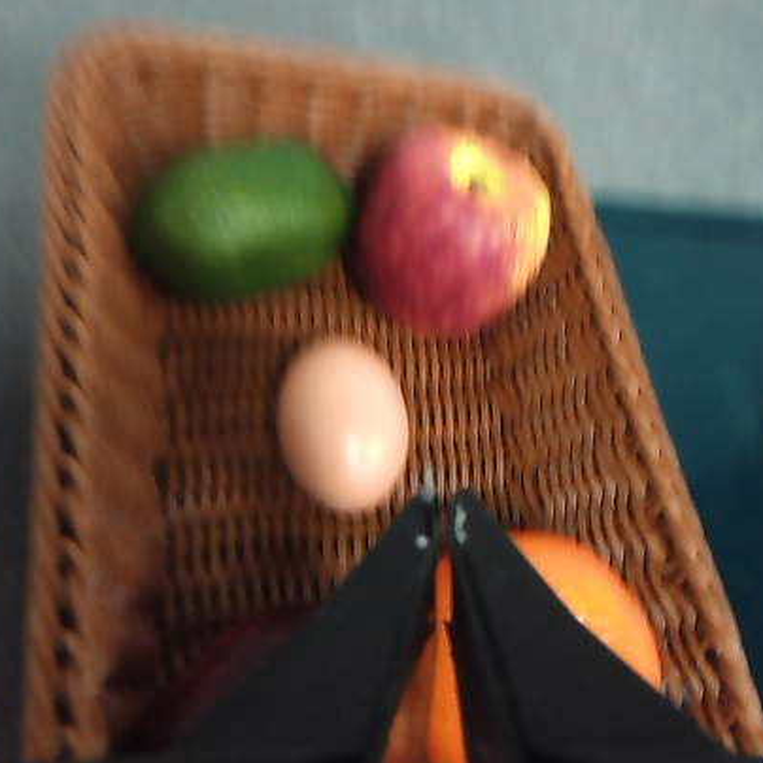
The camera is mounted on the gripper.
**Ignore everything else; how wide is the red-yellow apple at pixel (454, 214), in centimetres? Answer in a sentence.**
A grasp on the red-yellow apple at pixel (454, 214) requires a jaw opening of about 6.8 cm.

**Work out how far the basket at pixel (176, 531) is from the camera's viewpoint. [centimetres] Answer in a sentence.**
From the lens, the basket at pixel (176, 531) is about 27.3 cm away.

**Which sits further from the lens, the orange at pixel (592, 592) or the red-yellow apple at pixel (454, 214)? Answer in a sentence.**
Between the red-yellow apple at pixel (454, 214) and the orange at pixel (592, 592), the greater distance from the camera belongs to the red-yellow apple.

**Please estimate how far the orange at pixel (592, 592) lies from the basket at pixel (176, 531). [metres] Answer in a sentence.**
Going straight from the orange at pixel (592, 592) to the basket at pixel (176, 531) covers 0.131 m.

